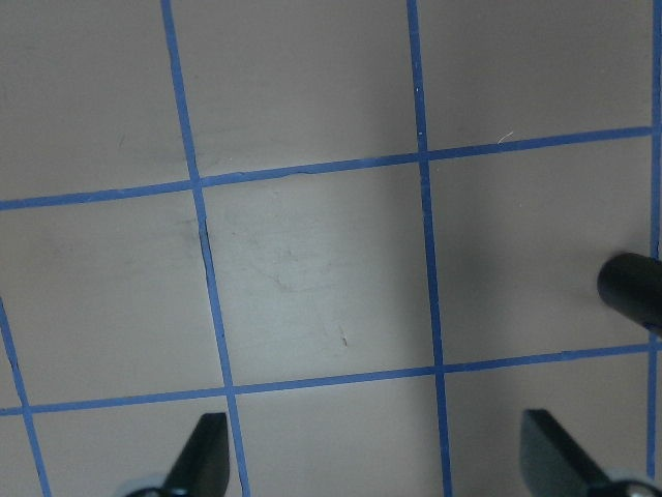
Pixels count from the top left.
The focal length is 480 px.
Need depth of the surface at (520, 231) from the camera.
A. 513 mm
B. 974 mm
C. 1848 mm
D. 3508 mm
A.
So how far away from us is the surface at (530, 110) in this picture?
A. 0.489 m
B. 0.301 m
A.
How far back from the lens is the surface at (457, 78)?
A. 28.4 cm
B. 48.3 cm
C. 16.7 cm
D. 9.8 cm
B.
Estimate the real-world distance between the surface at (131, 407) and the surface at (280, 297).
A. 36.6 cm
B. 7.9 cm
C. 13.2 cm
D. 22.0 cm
D.
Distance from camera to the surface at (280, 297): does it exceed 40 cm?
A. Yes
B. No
A.
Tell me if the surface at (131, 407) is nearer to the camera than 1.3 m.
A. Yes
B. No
A.
